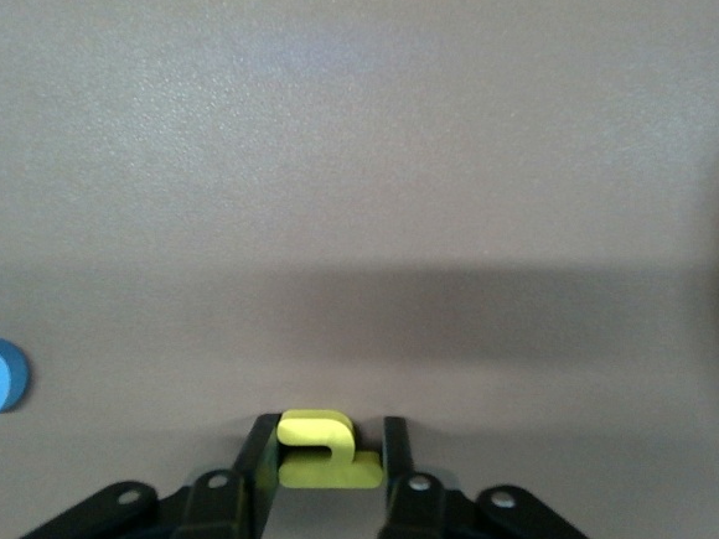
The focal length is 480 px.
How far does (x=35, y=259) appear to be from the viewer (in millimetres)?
152

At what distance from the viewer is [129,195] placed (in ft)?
0.488

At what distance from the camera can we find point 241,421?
0.156m

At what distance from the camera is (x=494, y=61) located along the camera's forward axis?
14.2 cm

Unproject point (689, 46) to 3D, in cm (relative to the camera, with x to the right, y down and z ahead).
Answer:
(9.8, -6.7, 14.1)

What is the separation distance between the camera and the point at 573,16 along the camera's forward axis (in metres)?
0.140

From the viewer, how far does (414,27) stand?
142mm

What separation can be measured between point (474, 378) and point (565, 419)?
3.3cm

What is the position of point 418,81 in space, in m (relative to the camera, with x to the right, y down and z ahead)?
(0.018, -0.056, 0.143)

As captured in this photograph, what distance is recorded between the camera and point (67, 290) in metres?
0.152

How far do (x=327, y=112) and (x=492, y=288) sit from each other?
7.4 centimetres

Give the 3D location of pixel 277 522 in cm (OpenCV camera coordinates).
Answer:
(-2.8, 8.5, 16.0)

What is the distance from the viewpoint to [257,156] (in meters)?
0.147

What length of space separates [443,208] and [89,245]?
11.1cm

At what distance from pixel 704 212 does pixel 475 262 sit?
73 millimetres

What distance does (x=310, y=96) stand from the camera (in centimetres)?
14.4

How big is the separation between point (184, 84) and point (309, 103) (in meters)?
0.038

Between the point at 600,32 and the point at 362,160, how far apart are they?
8.0cm
